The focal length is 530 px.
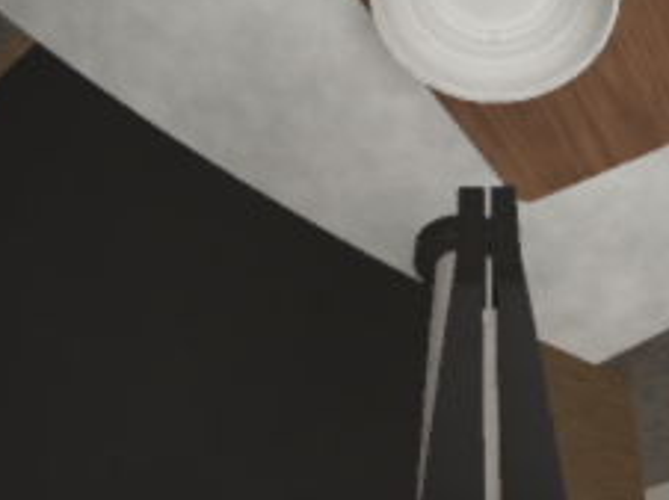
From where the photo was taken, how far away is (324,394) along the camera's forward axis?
26.37 inches

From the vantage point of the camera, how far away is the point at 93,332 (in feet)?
1.816

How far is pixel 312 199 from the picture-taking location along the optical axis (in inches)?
17.52

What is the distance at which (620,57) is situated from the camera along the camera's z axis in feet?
0.910

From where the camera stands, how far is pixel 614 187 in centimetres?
36.3

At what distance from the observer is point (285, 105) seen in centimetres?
37.4
